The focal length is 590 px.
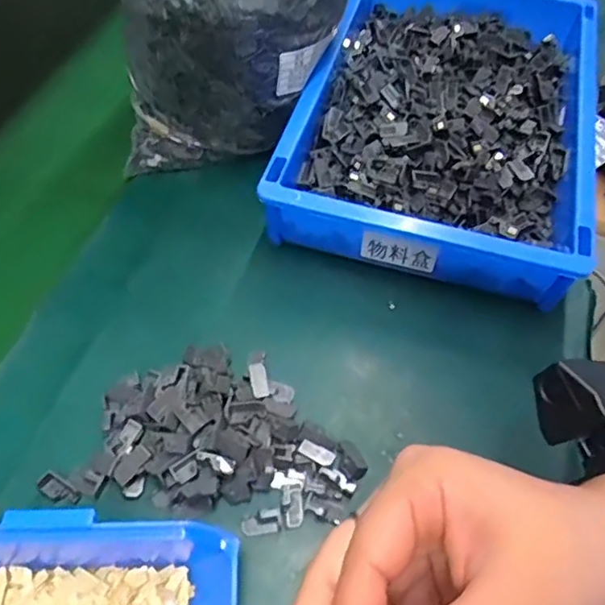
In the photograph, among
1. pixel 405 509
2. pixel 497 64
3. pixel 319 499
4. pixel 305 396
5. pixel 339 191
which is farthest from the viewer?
pixel 497 64

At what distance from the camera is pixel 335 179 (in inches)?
16.30

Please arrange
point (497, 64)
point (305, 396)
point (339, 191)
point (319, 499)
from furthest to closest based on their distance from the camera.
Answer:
point (497, 64) > point (339, 191) > point (305, 396) > point (319, 499)

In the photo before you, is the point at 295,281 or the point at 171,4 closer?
the point at 171,4

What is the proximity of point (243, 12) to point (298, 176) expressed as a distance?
0.379 feet

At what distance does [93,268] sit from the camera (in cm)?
40.1

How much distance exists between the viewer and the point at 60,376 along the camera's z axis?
368mm

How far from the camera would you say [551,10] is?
489 mm

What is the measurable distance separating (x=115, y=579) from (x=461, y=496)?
0.193m

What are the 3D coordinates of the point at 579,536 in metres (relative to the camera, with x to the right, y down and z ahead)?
(0.091, 0.077, 0.192)

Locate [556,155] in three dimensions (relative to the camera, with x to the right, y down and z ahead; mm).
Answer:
(184, -107, 416)

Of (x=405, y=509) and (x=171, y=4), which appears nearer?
(x=405, y=509)

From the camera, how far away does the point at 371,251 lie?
0.399 meters

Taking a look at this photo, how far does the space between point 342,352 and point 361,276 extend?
5.7cm

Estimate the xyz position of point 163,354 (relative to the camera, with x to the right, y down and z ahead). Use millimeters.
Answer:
(-90, 34, 387)

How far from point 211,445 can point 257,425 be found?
28 millimetres

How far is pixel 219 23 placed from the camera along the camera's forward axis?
34.5 centimetres

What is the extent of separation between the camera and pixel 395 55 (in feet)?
1.596

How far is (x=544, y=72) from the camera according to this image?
48.6 cm

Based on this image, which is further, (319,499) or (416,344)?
(416,344)

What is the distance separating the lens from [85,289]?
1.293ft

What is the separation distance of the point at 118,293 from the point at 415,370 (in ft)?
0.665

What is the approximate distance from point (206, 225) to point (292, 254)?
6.7 centimetres
